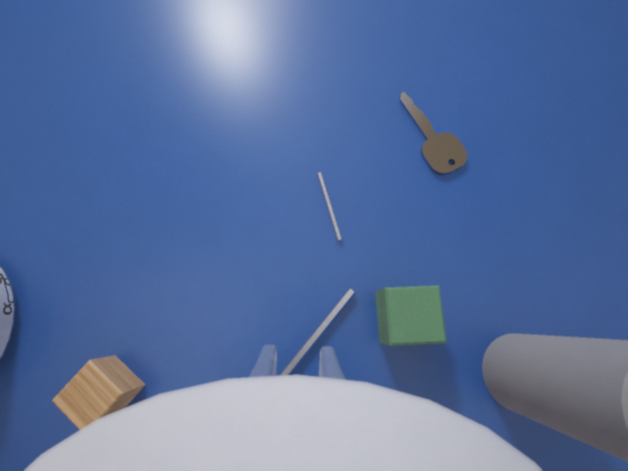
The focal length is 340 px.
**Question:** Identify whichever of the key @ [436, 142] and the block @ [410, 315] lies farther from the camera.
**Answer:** The key

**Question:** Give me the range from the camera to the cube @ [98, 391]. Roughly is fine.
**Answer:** ~14 cm

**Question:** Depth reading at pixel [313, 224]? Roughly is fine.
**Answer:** ~19 cm

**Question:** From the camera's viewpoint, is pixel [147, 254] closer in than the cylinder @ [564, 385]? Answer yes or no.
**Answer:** No

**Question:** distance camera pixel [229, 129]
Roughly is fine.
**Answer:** ~20 cm

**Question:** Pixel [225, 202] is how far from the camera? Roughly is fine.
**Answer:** ~19 cm

